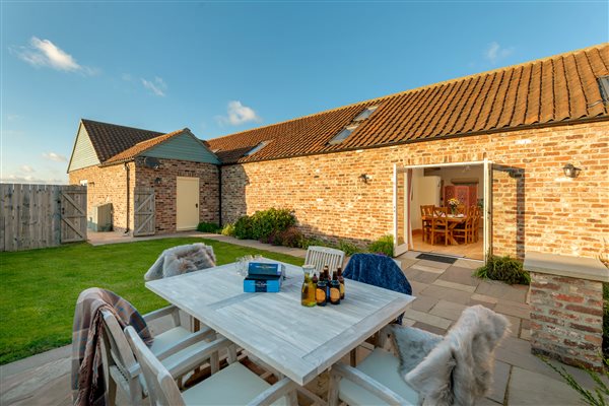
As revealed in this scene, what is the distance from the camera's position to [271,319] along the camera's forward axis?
1.80 meters

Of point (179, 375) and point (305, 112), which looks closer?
point (179, 375)

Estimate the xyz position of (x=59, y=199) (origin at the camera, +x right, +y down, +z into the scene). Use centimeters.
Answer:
(-870, -13, 907)

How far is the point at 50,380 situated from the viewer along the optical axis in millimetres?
2416

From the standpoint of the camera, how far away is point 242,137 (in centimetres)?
1650

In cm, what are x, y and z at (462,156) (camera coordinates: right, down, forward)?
(392, -115, 634)

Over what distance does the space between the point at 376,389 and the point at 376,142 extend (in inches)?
278

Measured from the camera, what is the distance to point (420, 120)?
7.70 m

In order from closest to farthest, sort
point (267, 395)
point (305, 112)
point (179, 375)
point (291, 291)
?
point (267, 395)
point (179, 375)
point (291, 291)
point (305, 112)

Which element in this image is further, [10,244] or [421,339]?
[10,244]

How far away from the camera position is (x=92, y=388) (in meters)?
1.64

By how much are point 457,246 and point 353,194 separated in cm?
395

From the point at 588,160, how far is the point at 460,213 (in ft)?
16.3

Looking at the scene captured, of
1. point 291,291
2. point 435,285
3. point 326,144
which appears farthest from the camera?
point 326,144

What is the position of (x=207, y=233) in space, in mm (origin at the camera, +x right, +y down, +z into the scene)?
(-4467, 1427, 11773)

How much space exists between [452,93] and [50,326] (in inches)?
432

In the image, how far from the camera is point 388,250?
23.0ft

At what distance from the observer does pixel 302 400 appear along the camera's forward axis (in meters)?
2.02

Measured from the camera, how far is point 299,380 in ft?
4.02

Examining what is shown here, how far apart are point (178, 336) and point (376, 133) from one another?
7596 mm

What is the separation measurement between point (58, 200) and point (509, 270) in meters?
13.6

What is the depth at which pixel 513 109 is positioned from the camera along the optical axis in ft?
20.6

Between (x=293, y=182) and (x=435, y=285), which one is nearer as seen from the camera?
(x=435, y=285)
